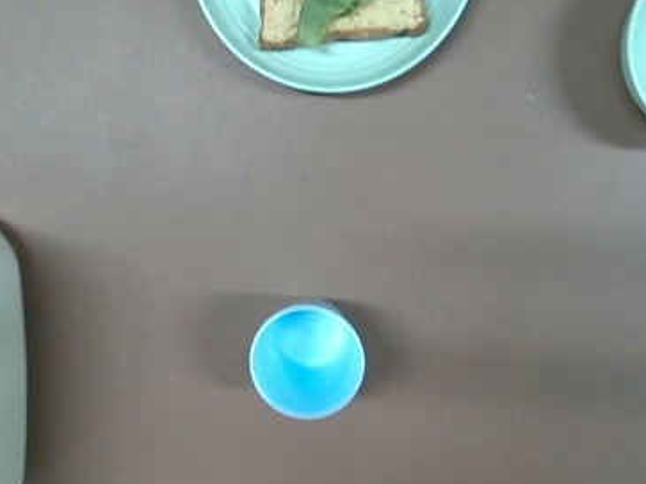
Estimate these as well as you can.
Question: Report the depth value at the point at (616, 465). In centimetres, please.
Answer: 54 cm

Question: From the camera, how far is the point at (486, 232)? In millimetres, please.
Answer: 524 mm

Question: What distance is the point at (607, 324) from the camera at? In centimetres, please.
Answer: 53 cm

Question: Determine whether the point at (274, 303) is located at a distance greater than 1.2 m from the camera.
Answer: no

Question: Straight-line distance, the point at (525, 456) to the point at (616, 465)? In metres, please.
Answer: 0.07 m

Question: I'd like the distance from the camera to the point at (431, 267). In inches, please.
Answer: 21 in

